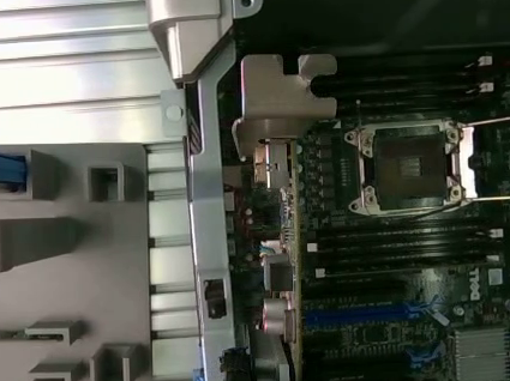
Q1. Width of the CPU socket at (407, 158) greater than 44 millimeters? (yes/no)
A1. yes

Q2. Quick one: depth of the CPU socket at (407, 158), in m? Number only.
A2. 0.380

